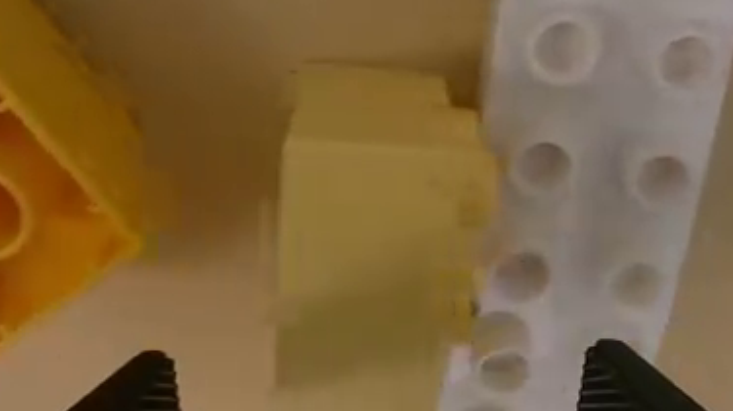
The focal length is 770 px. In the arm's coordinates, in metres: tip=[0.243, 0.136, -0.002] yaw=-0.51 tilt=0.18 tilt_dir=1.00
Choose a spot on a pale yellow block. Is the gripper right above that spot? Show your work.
Pale yellow block: at (372, 263)
Going straight down, the gripper lands at: (382, 390)
Error right in the picture ≈ -0.001 m
Error up in the picture ≈ 0.018 m
Picture right, in the arm's axes = (cos(yaw), sin(yaw)) = (cos(-0.51), sin(-0.51)) = (0.873, -0.488)
Picture up, in the arm's axes = (-sin(yaw), cos(yaw)) = (0.488, 0.873)
Move = error right × picture right + error up × picture up = -0.001 × (0.873, -0.488) + 0.018 × (0.488, 0.873) = (0.008, 0.016) m
Goal = tip + move = (0.243, 0.136) + (0.008, 0.016) = (0.251, 0.152) m
Distance to move = √(0.008² + 0.016²) = 0.018 m
Lined up (within 0.02 m)? 0.018 < 0.02, so yes
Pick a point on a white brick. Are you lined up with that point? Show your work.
White brick: at (618, 67)
Going straight down, the gripper lands at: (382, 390)
Error right in the picture ≈ 0.033 m
Error up in the picture ≈ 0.037 m
Picture right, in the arm's axes = (cos(yaw), sin(yaw)) = (cos(-0.51), sin(-0.51)) = (0.873, -0.488)
Picture up, in the arm's axes = (-sin(yaw), cos(yaw)) = (0.488, 0.873)
Move = error right × picture right + error up × picture up = 0.033 × (0.873, -0.488) + 0.037 × (0.488, 0.873) = (0.047, 0.016) m
Goal = tip + move = (0.243, 0.136) + (0.047, 0.016) = (0.290, 0.152) m
Distance to move = √(0.047² + 0.016²) = 0.050 m
Lined up (within 0.02 m)? 0.050 ≥ 0.02, so no
